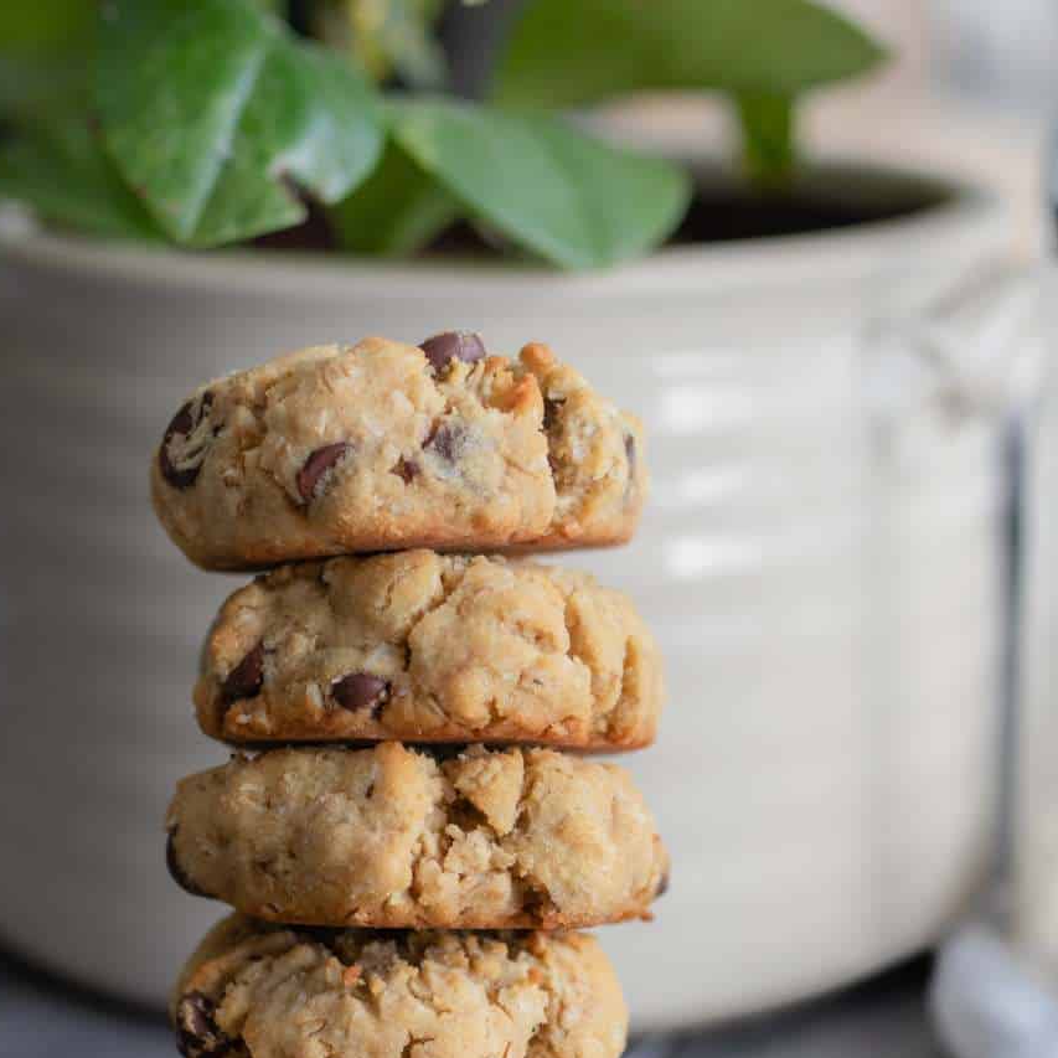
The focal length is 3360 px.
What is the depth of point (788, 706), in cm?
53.5
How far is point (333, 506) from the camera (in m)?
0.395
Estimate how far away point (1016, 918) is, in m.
0.582
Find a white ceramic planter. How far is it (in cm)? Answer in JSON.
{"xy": [723, 572], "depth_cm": 52.3}
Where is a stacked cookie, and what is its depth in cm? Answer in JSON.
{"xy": [404, 831], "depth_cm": 39.9}
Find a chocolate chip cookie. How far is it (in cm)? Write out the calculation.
Pixel: (417, 836)
Edges: (166, 827), (662, 846)
Span in pixels = √((662 - 166)² + (846 - 827)²) = 496 px
Physical span ≈ 6.0 cm
Depth = focal length · physical span / span in pixels = 3360 · 6.0 / 496 = 40.6 cm
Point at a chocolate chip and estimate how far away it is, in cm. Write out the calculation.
Pixel: (186, 442)
Edges: (173, 484), (202, 393)
Span in pixels = √((202 - 173)² + (484 - 393)²) = 96 px
Physical span ≈ 1.2 cm
Depth = focal length · physical span / span in pixels = 3360 · 1.2 / 96 = 42.0 cm
